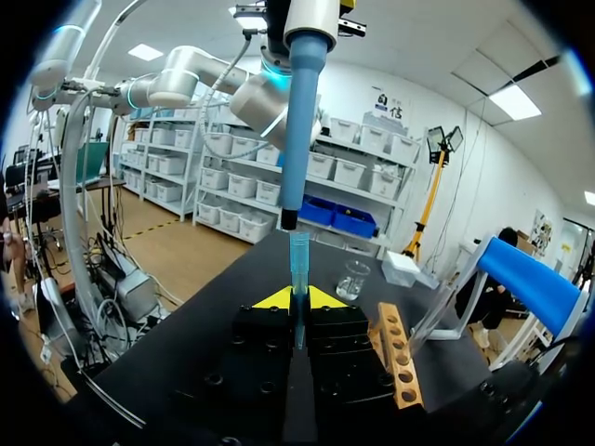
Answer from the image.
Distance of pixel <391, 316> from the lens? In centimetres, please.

27

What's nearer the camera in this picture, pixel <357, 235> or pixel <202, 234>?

pixel <357, 235>

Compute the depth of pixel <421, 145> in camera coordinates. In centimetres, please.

161

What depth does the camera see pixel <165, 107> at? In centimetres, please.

39

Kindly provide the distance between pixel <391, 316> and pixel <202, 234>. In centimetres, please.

229

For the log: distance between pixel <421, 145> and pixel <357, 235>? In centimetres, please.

114

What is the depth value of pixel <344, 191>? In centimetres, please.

236

